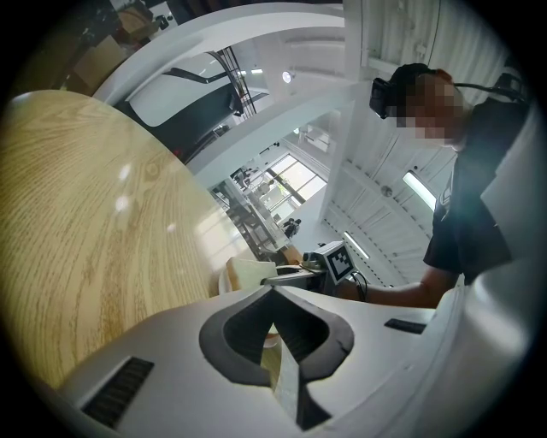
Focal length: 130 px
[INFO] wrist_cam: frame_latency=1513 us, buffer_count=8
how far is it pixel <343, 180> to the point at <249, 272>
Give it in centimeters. 325.0 centimeters
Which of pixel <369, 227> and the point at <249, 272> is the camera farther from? Pixel <369, 227>
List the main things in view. table, person, gripper, black-and-white marker, ceiling lights, windows
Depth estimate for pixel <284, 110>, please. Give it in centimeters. 81.2 centimeters
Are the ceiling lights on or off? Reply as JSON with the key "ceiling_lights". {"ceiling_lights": "on"}
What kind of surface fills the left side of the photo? It is a light tabletop with a wood-grain pattern.
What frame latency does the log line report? The log line reports a frame latency of 1513 us.
